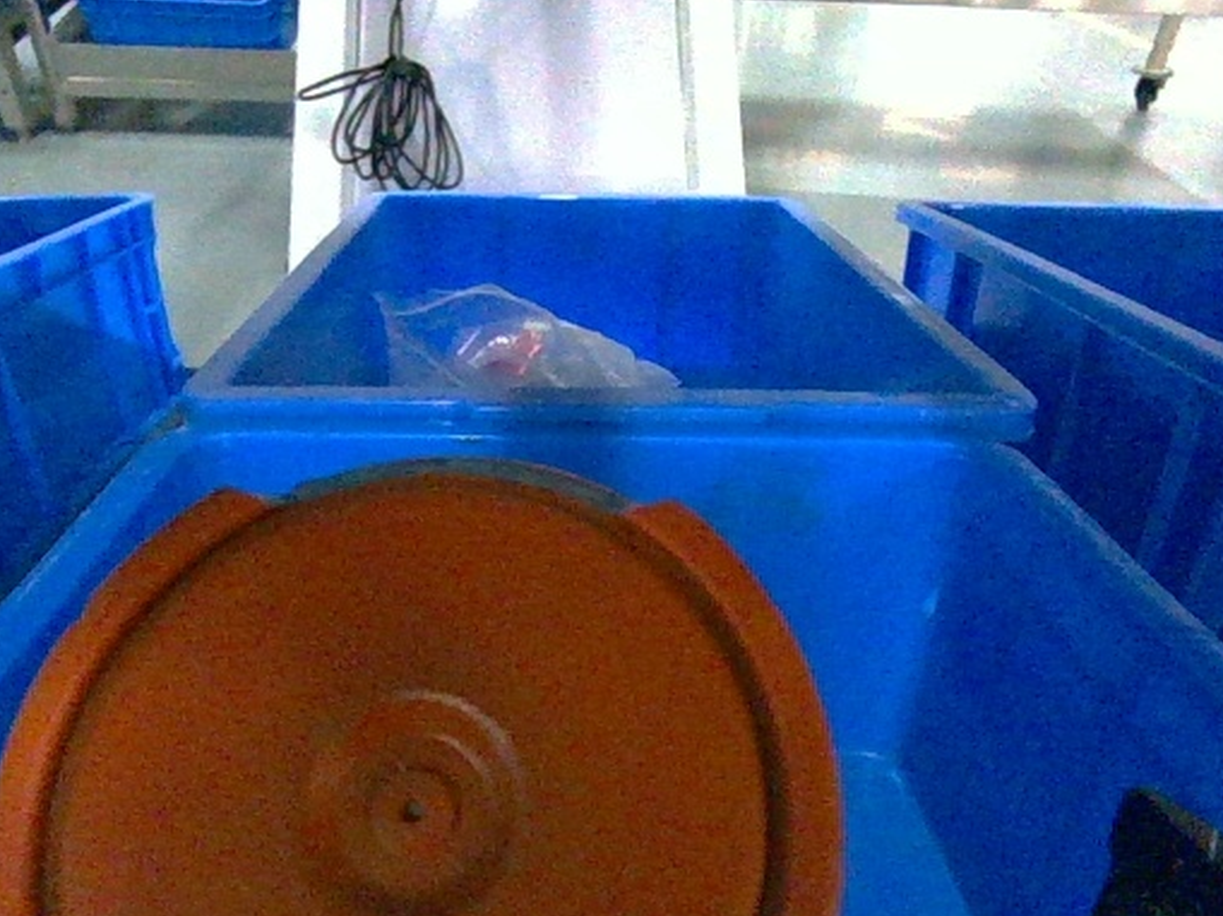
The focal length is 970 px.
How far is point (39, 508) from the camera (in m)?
0.61
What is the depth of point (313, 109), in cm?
108.5
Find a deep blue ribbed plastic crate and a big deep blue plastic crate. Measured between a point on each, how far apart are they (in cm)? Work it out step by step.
Deep blue ribbed plastic crate: at (1010, 679), depth: about 34.8 cm
Big deep blue plastic crate: at (707, 318), depth: about 82.1 cm
Offset across the image: about 26.4 cm
Depth offset = 82.1 - 34.8 = 47.3 cm
Straight-line distance = sqrt(offset across the image^2 + depth offset^2) = sqrt(26.4^2 + 47.3^2) = 54.2 cm
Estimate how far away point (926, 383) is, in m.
0.48
